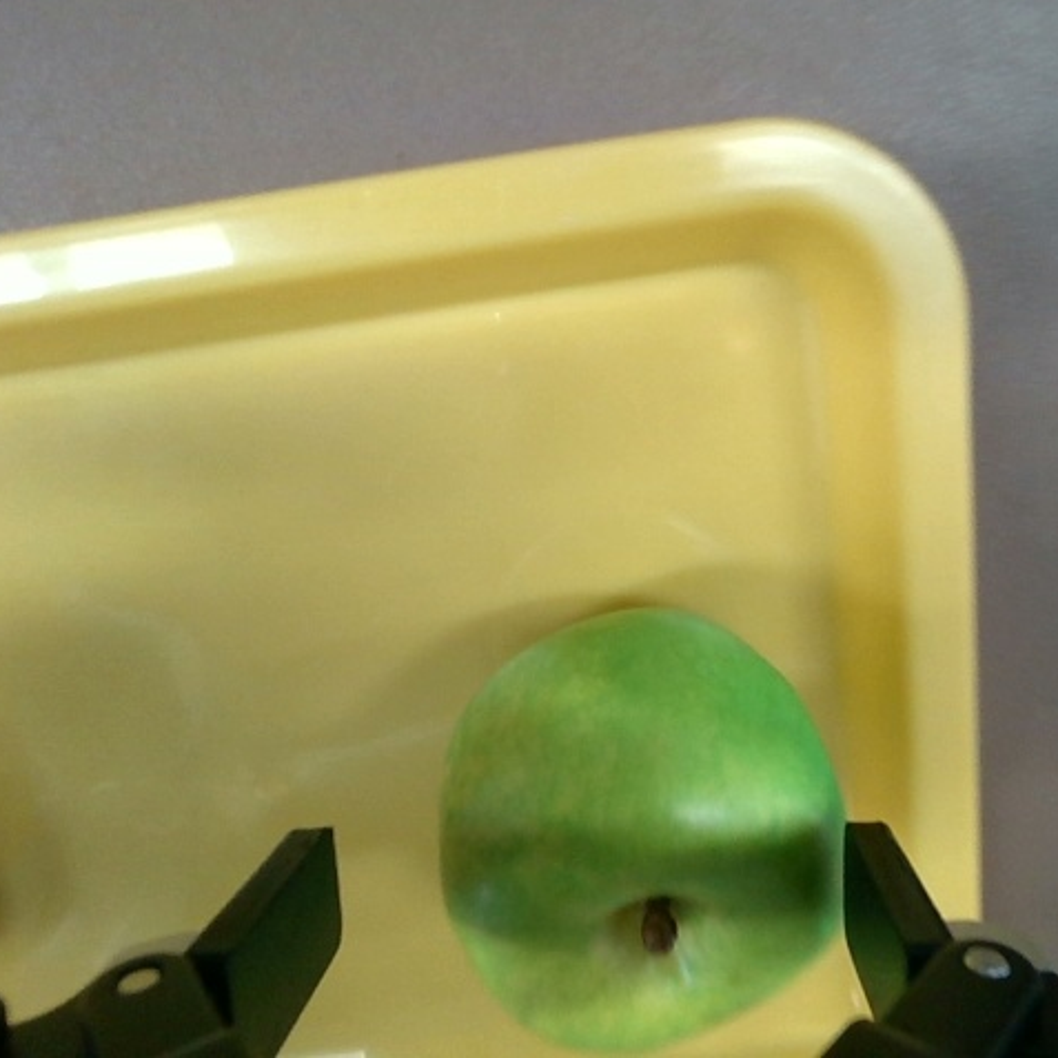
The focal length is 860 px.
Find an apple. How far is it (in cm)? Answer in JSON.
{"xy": [642, 857], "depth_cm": 13.6}
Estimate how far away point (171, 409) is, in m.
0.179
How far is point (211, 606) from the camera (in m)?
0.193
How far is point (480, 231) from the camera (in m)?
0.150
